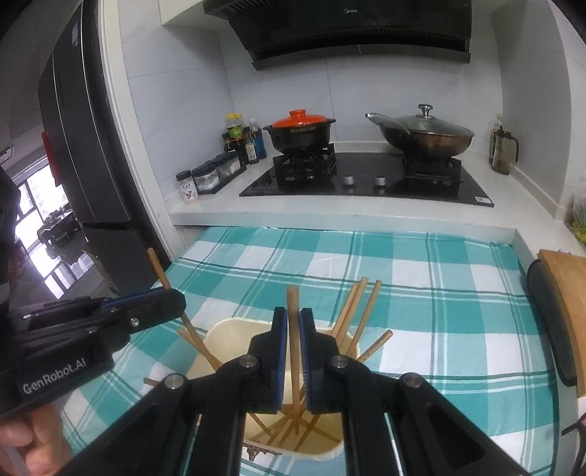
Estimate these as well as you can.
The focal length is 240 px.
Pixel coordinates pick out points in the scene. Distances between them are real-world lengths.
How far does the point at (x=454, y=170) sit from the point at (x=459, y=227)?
Around 25.4 centimeters.
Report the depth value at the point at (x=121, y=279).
About 120.5 centimeters.
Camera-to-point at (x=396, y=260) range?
About 45.8 centimeters from the camera.
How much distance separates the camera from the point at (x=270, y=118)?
103.3 centimeters.
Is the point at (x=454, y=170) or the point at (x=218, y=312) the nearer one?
I'd say the point at (x=218, y=312).
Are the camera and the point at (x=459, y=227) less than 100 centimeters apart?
yes
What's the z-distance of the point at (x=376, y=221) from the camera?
I'd say 52.5 centimeters.
